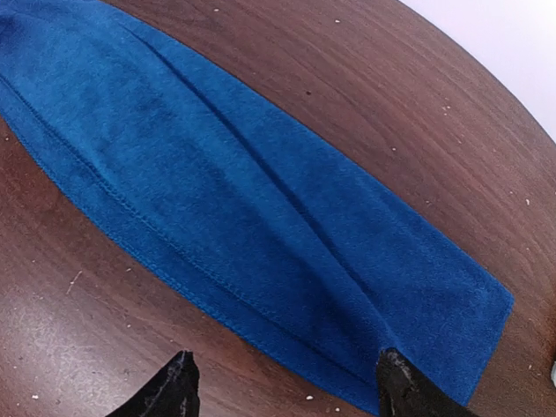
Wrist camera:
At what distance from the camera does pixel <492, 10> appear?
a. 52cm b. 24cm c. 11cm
b
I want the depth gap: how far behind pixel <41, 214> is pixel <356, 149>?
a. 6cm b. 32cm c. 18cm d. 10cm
a
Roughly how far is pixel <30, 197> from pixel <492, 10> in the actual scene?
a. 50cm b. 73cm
a
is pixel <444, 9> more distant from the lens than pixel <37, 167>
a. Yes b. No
a
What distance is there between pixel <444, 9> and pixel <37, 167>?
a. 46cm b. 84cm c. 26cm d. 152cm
a
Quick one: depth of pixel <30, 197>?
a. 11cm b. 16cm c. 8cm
b
